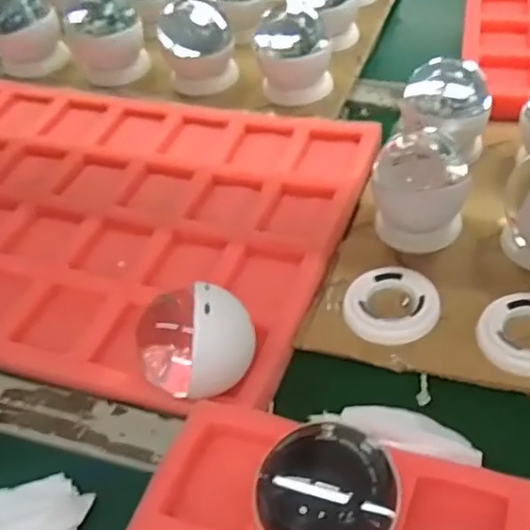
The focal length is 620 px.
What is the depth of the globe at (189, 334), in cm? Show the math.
Opposite edges: (136, 341), (256, 341)
True span ≈ 7.9 cm
Span in the image = 256 − 136 = 120 px
Distance from the camera = focal length × true span ÷ span in the image = 620 × 7.9 ÷ 120 = 40.8 cm
